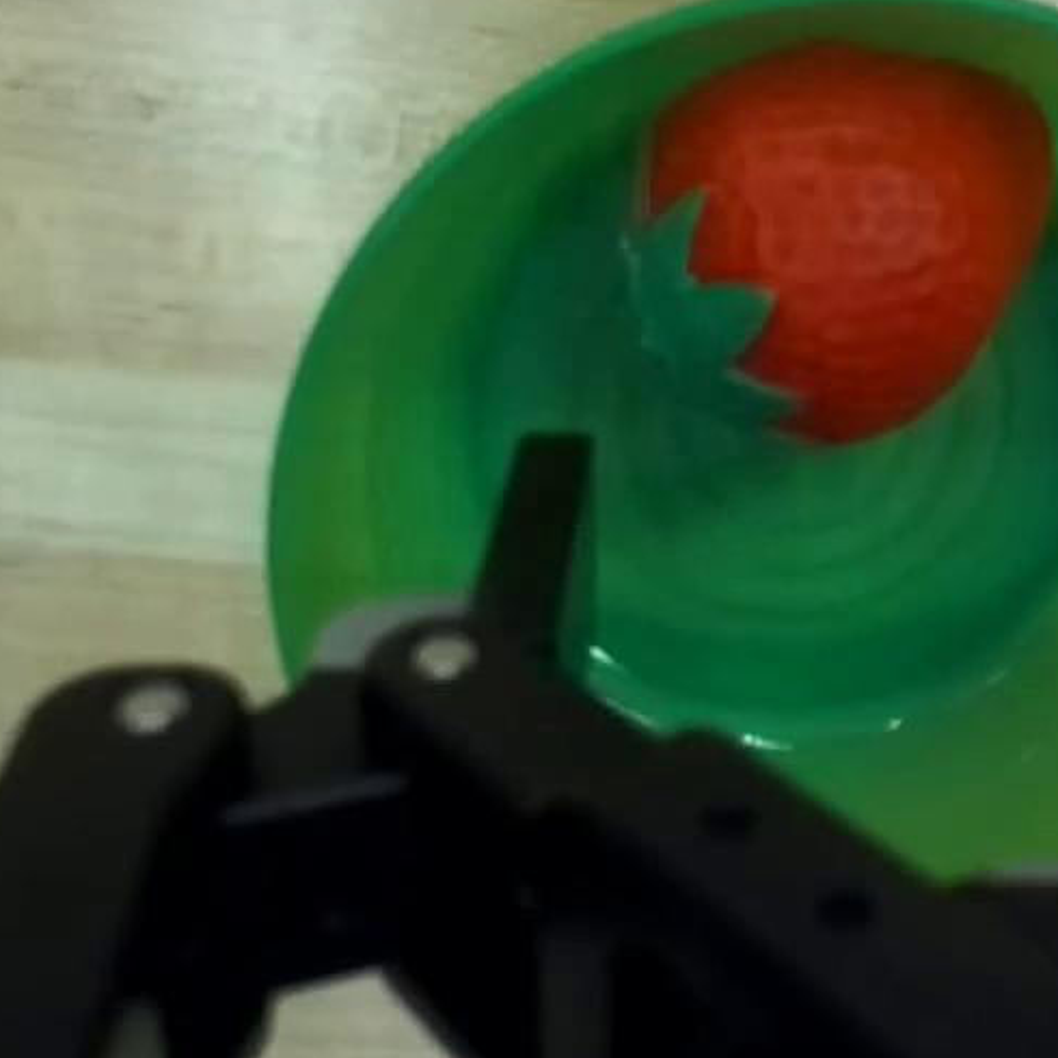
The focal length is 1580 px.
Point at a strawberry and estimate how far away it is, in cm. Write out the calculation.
Position in the image: (845, 169)
Edges: (794, 435), (874, 50)
Apparent span = √((874 - 794)² + (435 - 50)²) = 393 px
True span ≈ 4.5 cm
Depth = focal length × true span / apparent span = 1580 × 4.5 / 393 = 18.1 cm
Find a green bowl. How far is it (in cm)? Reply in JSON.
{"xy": [1018, 612], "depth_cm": 21.6}
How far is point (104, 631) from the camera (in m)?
0.214
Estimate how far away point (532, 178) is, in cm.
18.9
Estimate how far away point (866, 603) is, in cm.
21.6
